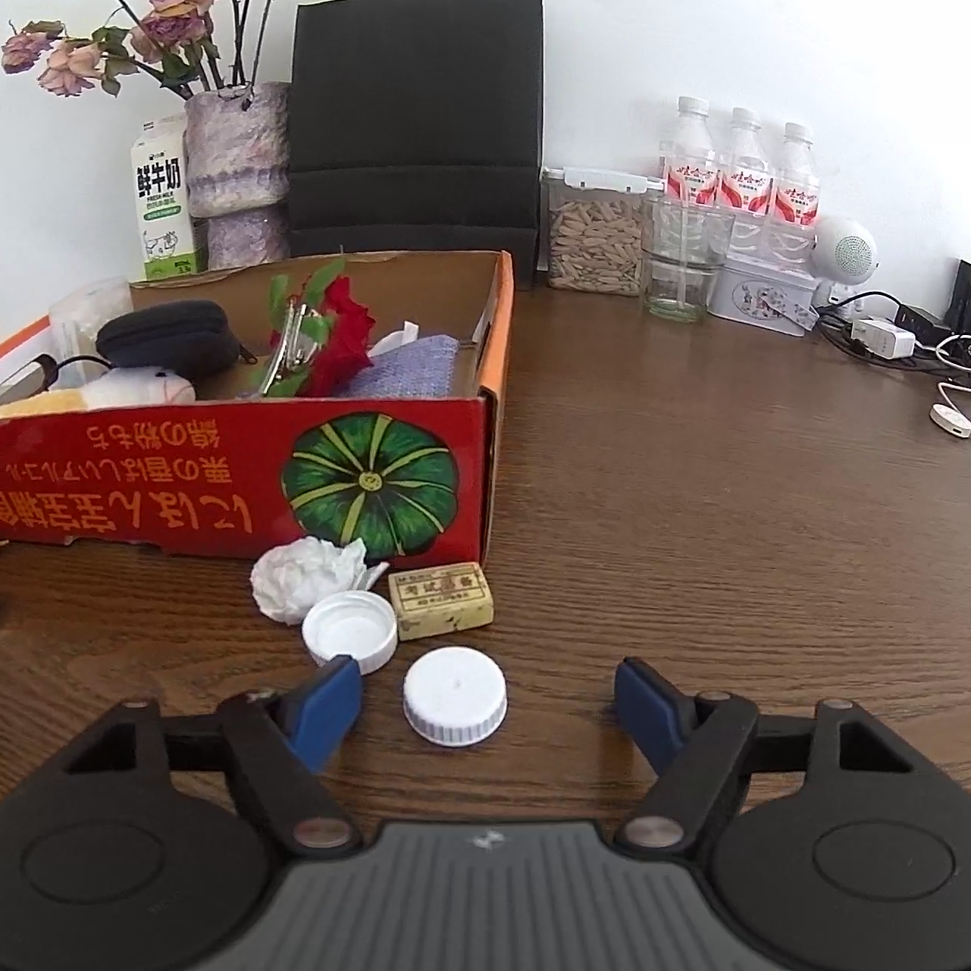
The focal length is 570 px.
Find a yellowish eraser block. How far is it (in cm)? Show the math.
Location: (441, 600)
Endpoints: (394, 608), (490, 590)
Span in pixels = sqrt((490 - 394)^2 + (608 - 590)^2) = 98 px
True span: about 3.2 cm
Depth = focal length * true span / span in pixels = 570 * 3.2 / 98 = 18.6 cm
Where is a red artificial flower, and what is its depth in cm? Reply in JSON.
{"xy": [339, 335], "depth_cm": 21.2}
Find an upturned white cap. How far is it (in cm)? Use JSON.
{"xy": [350, 634], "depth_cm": 17.0}
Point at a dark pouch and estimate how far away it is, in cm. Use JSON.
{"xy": [168, 339], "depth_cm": 24.1}
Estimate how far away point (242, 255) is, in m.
0.535
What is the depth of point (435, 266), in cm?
34.3
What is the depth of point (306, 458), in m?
0.173
